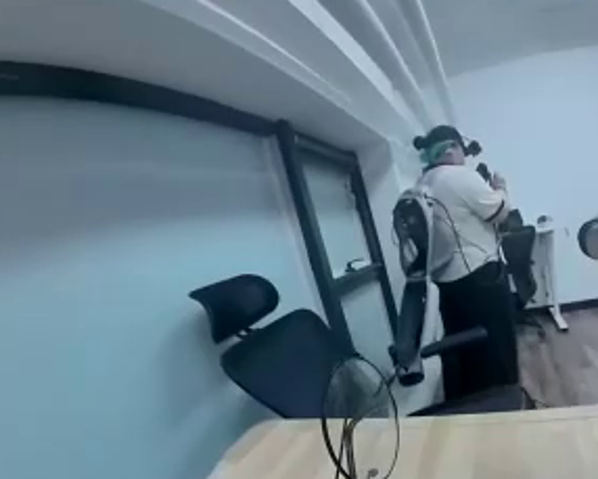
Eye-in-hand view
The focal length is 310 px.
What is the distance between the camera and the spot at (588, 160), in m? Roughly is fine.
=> 2.2 meters
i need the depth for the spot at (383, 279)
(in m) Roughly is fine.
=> 2.3 meters
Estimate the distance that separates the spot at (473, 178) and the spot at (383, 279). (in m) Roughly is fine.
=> 1.2 meters
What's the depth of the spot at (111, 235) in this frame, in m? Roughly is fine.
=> 0.8 meters
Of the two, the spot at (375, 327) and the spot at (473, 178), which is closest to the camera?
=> the spot at (473, 178)
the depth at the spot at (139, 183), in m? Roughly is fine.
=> 1.0 meters
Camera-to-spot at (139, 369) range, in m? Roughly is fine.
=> 0.8 meters
